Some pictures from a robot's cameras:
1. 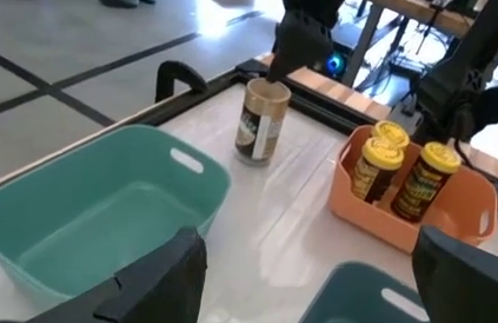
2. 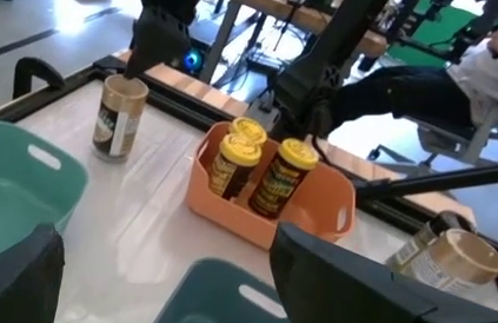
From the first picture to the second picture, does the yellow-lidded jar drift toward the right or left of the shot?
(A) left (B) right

A

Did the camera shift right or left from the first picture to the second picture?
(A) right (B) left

A

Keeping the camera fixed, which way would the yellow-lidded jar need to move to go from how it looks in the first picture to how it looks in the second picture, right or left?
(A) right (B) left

B

